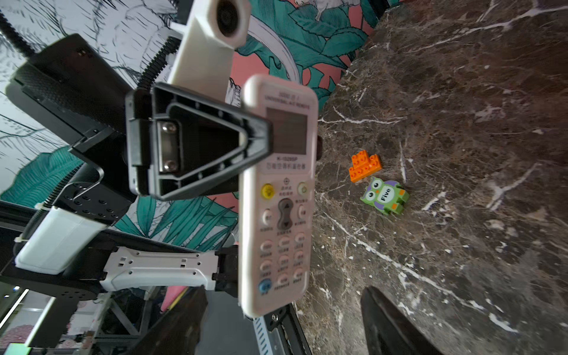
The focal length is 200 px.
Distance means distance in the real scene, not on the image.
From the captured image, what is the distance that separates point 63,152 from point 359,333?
2.493 feet

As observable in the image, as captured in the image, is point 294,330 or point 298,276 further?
point 294,330

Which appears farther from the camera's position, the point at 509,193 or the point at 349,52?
the point at 349,52

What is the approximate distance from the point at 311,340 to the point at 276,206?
363mm

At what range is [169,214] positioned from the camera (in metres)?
0.683

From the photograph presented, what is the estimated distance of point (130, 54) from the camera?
1.576 ft

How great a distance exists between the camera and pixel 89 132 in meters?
0.164

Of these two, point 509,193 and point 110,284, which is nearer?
point 509,193

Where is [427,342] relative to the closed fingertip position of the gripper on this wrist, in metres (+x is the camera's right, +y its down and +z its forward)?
(0.047, -0.004, -0.033)

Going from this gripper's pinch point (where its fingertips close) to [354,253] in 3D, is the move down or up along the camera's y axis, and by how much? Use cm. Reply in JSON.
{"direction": "down", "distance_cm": 6.9}

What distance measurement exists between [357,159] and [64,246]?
485mm

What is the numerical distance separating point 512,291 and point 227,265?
421mm

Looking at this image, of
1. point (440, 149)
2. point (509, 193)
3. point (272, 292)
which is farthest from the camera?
point (440, 149)

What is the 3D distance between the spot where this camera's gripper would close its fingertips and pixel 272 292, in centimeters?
2.9

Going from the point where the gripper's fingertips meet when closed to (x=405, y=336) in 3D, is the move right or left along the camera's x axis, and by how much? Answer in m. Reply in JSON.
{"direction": "right", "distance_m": 0.041}

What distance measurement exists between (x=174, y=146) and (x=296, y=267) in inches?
4.09

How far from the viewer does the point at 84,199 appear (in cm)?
19.7

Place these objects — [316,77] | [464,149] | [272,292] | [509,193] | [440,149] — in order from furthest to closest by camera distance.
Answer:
[316,77]
[440,149]
[464,149]
[509,193]
[272,292]

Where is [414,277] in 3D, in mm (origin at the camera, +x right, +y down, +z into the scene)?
(192, 125, 287)

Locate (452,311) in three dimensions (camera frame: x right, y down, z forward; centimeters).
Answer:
(21.2, 14.7, 24.5)

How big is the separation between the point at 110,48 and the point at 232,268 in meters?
0.551

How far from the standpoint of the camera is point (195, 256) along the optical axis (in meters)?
0.410

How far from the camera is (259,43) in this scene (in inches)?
22.12

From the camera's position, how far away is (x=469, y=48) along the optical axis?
1.165 feet

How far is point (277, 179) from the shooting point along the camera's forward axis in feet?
0.372

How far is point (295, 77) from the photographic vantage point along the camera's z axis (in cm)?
63.3

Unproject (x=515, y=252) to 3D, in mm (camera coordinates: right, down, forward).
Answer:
(267, 72, 226)
